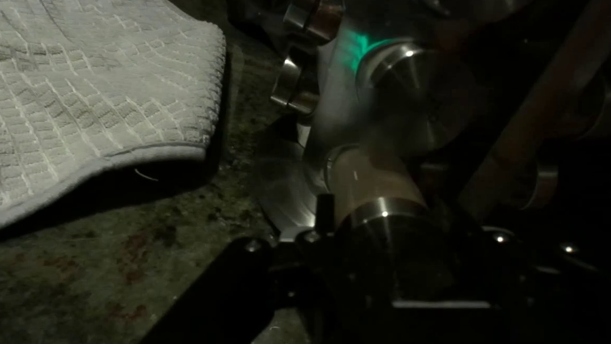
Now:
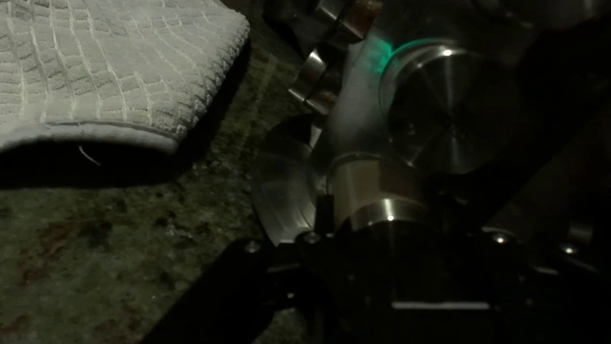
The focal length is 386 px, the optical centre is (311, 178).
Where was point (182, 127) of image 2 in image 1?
[206, 136]
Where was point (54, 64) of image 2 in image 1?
[79, 105]
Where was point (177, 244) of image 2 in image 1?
[230, 231]
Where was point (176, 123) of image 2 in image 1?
[201, 134]
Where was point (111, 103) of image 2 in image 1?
[143, 129]
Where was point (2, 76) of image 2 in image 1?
[37, 125]
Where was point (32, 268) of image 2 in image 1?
[131, 270]
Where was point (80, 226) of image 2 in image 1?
[152, 233]
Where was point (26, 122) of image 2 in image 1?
[84, 159]
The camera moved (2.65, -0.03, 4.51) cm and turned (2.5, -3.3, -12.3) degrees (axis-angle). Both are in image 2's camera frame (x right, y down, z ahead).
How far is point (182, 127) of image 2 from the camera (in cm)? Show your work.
In image 1: (206, 136)
Lens distortion: small
With the camera's turn undone = (206, 136) rotated by (-2.5, 3.3, 12.3) degrees = (239, 135)
Parallax in x = 239 - 182 = 57 px
Pixels from centre = 239 - 311 = -72 px
Depth = (focal length * move right - pixels from centre * move ahead) / parallax = (386 * 2.65 - (-72) * 4.51) / 57 = (1022.9 - (-324.72)) / 57 = 1347.62 / 57 = 23.6 cm
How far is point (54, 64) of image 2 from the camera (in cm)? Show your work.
In image 1: (79, 105)
Lens distortion: small
With the camera's turn undone = (79, 105) rotated by (-2.5, 3.3, 12.3) degrees = (128, 81)
Parallax in x = 128 - 54 = 74 px
Pixels from centre = 128 - 311 = -183 px
Depth = (focal length * move right - pixels from centre * move ahead) / parallax = (386 * 2.65 - (-183) * 4.51) / 74 = (1022.9 - (-825.33)) / 74 = 1848.23 / 74 = 25.0 cm
